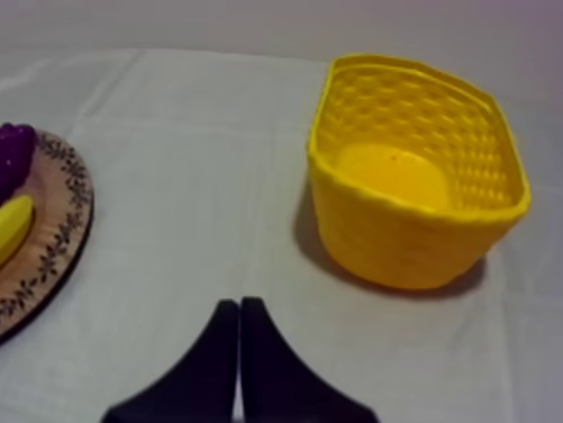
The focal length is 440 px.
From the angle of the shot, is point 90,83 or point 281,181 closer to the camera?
point 281,181

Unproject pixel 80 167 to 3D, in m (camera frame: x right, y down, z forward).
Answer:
(-0.201, -0.045, 0.403)

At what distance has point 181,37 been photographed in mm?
612

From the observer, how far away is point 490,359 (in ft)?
1.025

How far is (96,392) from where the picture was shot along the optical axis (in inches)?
10.49

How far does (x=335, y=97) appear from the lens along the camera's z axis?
41.3cm

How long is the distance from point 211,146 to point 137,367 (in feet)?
0.828

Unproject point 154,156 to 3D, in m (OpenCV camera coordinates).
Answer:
(-0.131, -0.057, 0.439)

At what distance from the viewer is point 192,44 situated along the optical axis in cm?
61.6

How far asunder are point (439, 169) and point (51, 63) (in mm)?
562

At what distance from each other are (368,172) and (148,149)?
0.763 ft

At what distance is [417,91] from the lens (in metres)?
0.436

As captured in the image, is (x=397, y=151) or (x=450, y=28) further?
(x=450, y=28)

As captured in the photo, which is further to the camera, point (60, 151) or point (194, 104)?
point (194, 104)

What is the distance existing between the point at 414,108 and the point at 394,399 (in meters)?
0.299

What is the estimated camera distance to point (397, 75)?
0.430 metres

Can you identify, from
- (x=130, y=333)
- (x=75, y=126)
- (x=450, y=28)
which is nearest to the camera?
(x=130, y=333)

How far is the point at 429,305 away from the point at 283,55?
0.432 meters

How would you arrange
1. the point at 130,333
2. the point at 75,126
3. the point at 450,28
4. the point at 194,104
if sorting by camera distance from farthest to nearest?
the point at 450,28, the point at 194,104, the point at 75,126, the point at 130,333

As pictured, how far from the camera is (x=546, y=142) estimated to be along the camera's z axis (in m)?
0.550

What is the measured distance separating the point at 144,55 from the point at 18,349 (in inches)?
18.15

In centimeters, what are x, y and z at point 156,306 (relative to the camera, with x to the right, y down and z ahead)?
(-9.5, 7.3, 32.2)

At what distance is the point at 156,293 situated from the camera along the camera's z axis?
329mm
